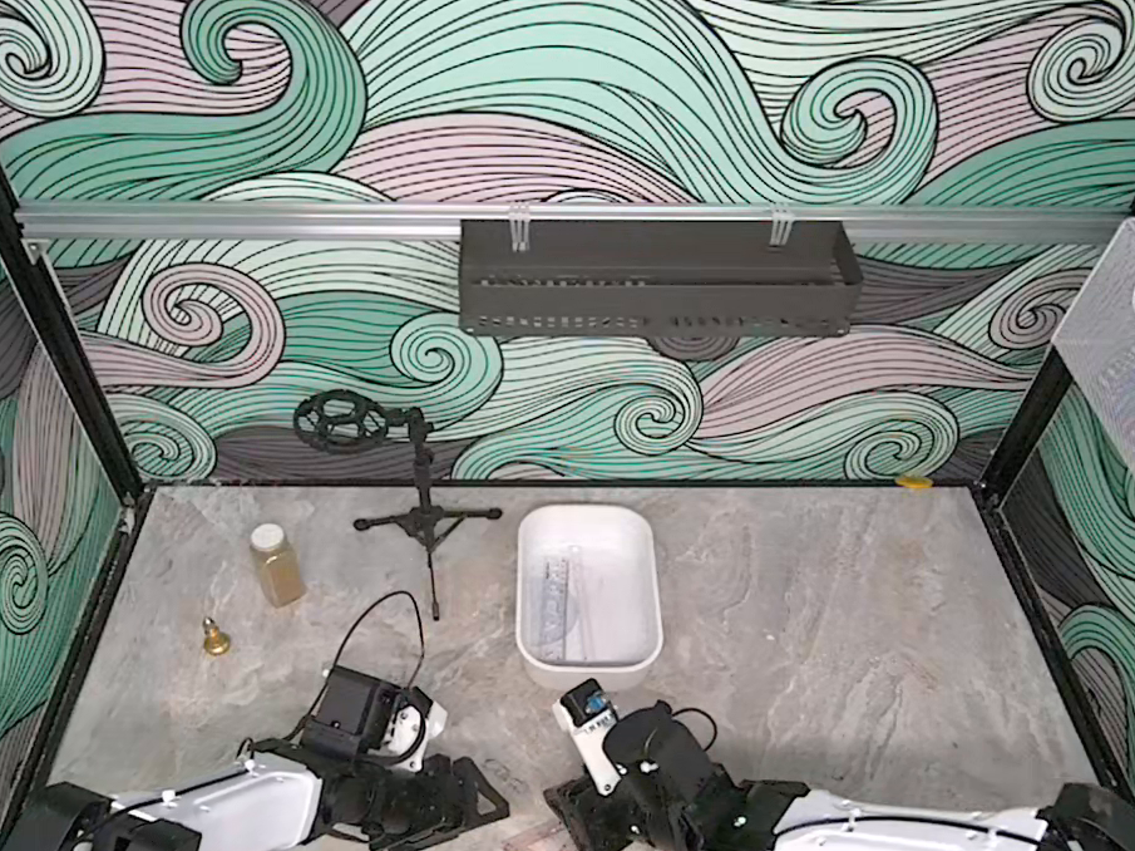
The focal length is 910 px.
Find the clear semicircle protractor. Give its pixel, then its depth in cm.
(557, 603), 110.7 cm
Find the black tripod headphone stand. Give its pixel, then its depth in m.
(346, 422), 0.973 m
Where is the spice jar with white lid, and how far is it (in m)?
(282, 584), 1.087 m
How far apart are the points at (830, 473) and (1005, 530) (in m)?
0.249
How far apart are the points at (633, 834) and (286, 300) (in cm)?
71.7
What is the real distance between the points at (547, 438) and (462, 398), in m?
0.126
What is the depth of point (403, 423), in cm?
98.8
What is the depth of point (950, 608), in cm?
110.9
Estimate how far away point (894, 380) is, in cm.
116.2
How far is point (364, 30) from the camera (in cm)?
84.8
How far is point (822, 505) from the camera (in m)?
1.225
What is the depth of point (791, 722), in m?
1.008
